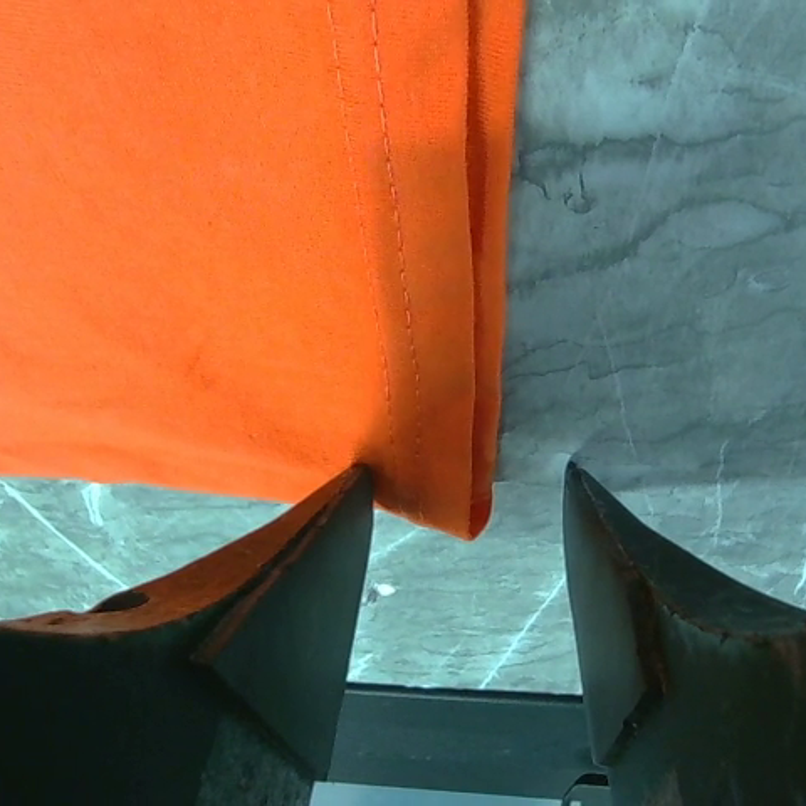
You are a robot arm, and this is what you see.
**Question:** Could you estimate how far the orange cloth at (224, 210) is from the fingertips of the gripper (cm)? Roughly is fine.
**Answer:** 8 cm

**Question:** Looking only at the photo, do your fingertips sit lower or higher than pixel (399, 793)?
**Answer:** higher

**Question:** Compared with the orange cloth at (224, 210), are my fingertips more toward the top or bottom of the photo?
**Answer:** bottom

